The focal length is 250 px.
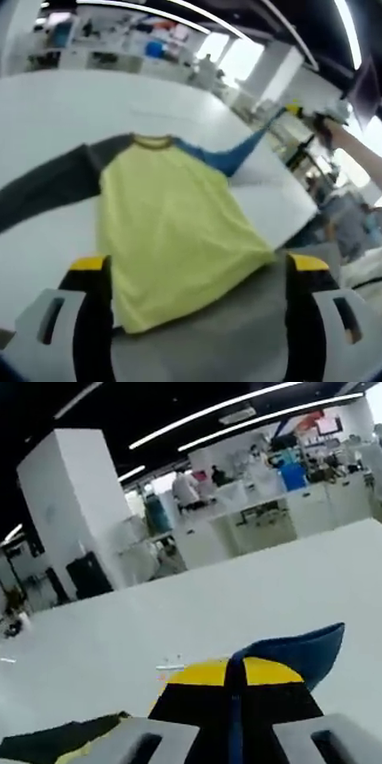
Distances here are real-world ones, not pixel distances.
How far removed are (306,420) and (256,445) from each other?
1.39 metres

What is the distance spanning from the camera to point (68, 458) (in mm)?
2616

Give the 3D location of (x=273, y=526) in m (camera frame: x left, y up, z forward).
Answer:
(-1.409, 0.793, 4.044)

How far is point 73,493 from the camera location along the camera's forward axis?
267.0 cm

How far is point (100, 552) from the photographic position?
2.88m

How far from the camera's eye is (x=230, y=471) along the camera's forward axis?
19.085 feet

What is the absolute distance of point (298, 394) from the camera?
417.4cm

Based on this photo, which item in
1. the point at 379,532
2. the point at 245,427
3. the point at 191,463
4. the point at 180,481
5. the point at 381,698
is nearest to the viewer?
the point at 381,698

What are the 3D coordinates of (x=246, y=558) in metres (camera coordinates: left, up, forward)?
(-0.222, 0.058, 0.975)

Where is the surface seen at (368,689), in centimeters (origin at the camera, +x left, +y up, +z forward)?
(-25.2, -18.5, 27.0)

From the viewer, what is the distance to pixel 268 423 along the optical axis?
500.0 centimetres

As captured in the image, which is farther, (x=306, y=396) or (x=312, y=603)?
(x=306, y=396)

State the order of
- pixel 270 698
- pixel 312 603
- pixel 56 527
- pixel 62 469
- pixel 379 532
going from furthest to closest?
pixel 56 527 > pixel 62 469 > pixel 379 532 > pixel 312 603 > pixel 270 698

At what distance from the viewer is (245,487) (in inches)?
89.31

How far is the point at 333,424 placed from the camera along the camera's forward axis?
144.30 inches

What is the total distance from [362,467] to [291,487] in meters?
0.74

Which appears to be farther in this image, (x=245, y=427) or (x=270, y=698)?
(x=245, y=427)

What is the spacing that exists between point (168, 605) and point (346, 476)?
1.94 meters

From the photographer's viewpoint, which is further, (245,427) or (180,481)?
(245,427)

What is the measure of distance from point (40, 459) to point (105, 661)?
3146 millimetres

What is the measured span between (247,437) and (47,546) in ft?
16.46

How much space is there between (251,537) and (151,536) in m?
1.98

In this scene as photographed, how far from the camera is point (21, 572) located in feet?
16.23
